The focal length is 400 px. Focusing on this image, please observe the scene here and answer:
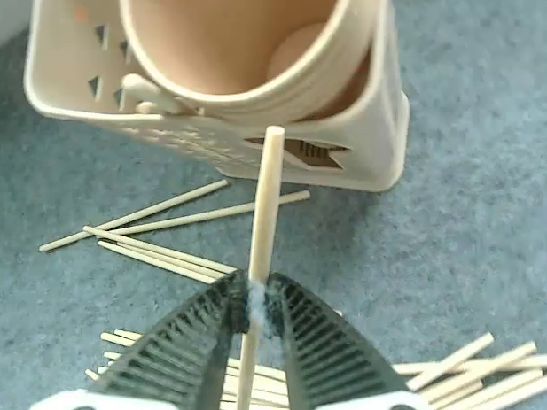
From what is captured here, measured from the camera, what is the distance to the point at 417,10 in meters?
0.28

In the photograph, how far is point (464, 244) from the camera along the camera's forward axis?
0.25m

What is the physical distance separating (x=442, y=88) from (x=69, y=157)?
325 mm

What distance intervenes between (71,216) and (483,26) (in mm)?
363

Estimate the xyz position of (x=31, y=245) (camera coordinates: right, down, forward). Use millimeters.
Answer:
(-228, 38, 382)

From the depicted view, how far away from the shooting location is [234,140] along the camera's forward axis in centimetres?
18.0

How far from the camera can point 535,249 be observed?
237 mm

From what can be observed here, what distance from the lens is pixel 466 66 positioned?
261mm

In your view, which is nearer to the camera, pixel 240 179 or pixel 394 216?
pixel 394 216

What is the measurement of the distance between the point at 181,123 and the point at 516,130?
208 mm

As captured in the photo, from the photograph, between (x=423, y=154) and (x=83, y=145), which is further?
(x=83, y=145)

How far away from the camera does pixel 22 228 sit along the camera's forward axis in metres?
0.39

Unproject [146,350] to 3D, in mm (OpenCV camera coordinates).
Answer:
(-29, 33, 91)

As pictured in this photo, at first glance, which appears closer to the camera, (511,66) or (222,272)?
(511,66)

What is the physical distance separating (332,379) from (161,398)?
0.114 ft

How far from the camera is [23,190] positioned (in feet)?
1.29

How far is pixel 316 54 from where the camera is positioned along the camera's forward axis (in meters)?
0.11
